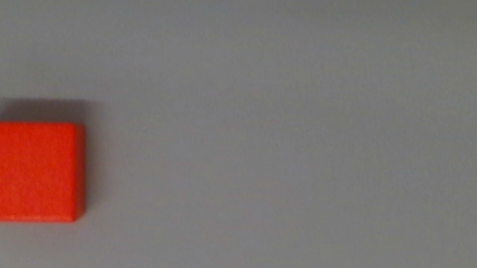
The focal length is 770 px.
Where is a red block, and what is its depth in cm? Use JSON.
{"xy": [29, 163], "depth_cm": 34.1}
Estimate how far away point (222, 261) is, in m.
0.361
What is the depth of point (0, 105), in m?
0.362
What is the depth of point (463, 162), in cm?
35.6
